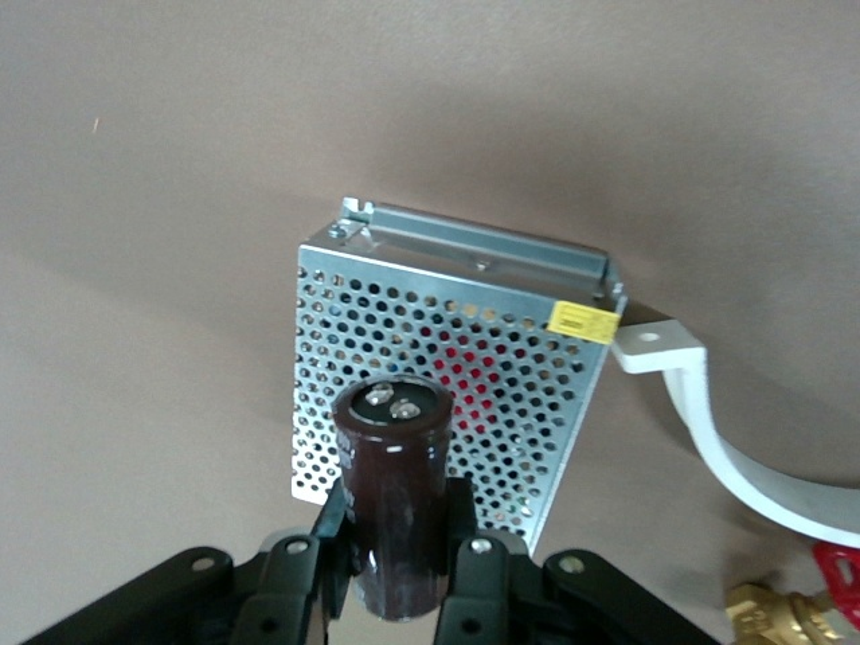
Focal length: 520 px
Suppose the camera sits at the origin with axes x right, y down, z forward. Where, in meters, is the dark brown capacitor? (-0.010, 0.040, 0.121)
